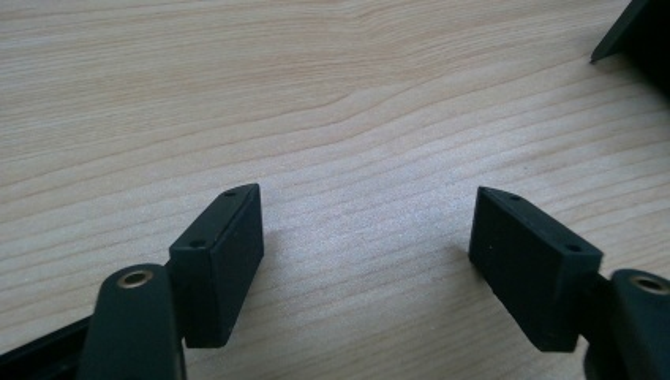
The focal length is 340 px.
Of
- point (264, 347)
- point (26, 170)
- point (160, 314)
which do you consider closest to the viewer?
point (160, 314)

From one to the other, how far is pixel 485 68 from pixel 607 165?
0.062m

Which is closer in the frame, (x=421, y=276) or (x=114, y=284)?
(x=114, y=284)

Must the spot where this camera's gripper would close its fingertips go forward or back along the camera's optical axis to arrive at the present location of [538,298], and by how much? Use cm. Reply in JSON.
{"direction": "back", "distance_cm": 4.7}

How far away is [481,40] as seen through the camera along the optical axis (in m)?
0.161

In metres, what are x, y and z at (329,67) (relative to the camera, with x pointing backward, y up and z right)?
(-0.150, 0.054, -0.003)

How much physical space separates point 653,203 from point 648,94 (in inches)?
2.24

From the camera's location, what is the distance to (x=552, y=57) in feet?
0.514

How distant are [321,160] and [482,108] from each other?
7.1cm

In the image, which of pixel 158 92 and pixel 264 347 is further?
pixel 158 92

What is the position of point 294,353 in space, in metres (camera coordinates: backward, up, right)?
(-0.096, -0.046, -0.011)

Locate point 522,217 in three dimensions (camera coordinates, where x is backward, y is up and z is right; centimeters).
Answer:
(-7.3, -0.6, 4.0)

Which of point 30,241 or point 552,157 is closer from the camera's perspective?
point 30,241

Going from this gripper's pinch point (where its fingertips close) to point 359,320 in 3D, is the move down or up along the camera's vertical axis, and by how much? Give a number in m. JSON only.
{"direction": "down", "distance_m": 0.031}

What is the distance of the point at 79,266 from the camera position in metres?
0.106

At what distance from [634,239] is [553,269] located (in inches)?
3.20

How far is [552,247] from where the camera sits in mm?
62

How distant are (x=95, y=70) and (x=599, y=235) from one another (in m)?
0.206

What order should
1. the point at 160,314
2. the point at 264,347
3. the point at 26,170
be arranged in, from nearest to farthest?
1. the point at 160,314
2. the point at 264,347
3. the point at 26,170

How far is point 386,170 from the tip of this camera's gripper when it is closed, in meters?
0.021

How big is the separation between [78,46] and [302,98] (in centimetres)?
10.7

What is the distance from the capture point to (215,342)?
0.068 meters

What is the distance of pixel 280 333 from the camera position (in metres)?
0.099

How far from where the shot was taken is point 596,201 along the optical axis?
0.399 ft

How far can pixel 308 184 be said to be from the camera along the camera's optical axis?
12.2 centimetres

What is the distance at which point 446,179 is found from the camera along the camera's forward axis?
12.4 centimetres

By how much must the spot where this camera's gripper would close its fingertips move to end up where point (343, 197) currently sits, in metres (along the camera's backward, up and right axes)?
(-0.007, 0.005, -0.007)
